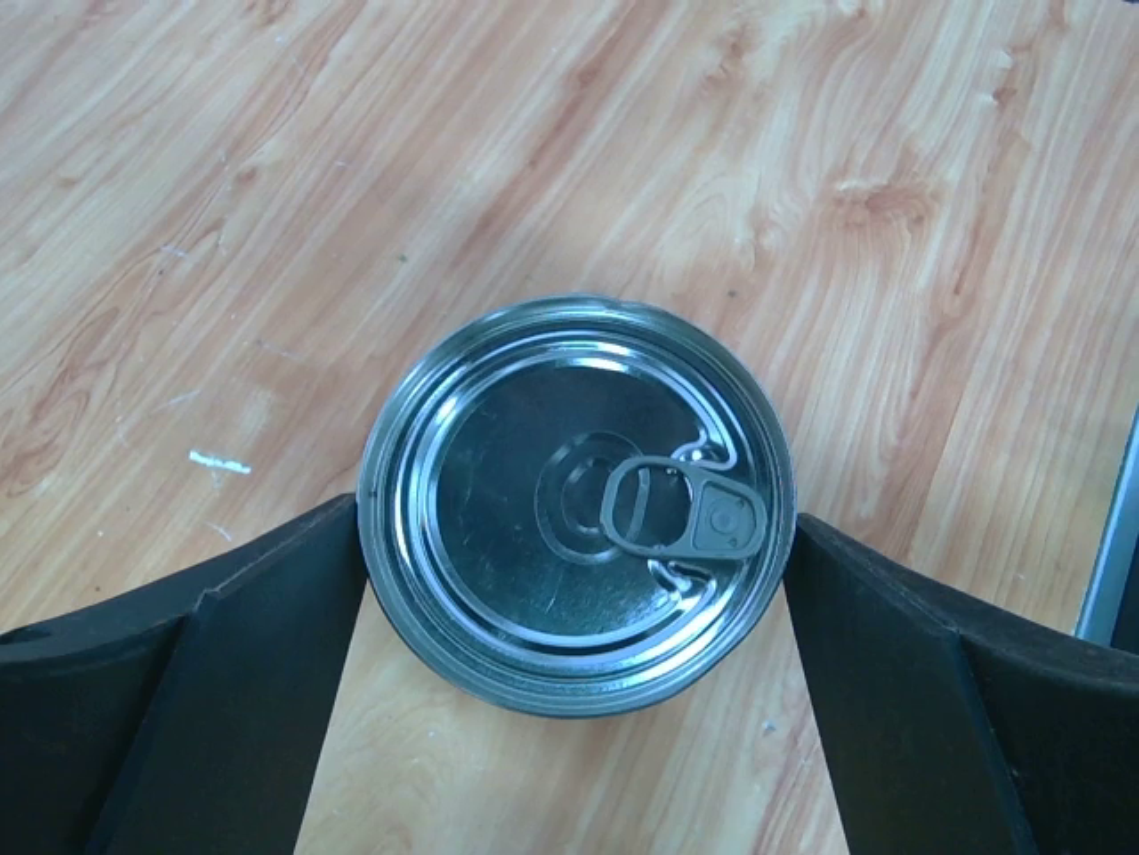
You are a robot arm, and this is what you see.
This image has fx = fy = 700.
Judging by the image, how wide do you think the blue-labelled silver-topped can is? -> About 8.1 cm.
Estimate depth: the blue-labelled silver-topped can. -> About 13.2 cm.
